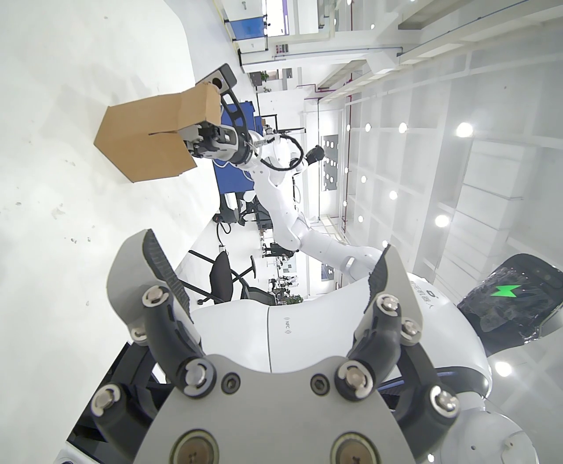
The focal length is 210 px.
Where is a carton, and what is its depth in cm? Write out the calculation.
Pixel: (140, 141)
Endpoints: (151, 97), (170, 176)
Size in the image = √((170 − 151)² + (176 − 97)²) = 81 px
Actual size ≈ 11.2 cm
Depth = focal length × actual size ÷ size in the image = 210 × 11.2 ÷ 81 = 29.0 cm
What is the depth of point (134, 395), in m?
0.066
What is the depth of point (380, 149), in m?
5.173
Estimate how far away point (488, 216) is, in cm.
322.4
